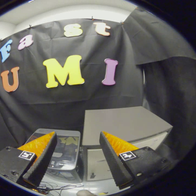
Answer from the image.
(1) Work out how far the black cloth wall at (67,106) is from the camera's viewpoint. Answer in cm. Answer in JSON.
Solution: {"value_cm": 75.0}
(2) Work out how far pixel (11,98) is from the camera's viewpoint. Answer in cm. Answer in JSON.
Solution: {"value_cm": 60.5}
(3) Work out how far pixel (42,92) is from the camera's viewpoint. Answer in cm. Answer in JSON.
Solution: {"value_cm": 68.3}
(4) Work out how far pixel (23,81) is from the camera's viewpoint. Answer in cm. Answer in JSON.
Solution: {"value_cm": 61.7}
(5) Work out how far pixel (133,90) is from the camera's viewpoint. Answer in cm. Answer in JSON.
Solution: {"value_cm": 80.0}
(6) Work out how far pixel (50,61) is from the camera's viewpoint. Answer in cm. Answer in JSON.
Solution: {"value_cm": 63.7}
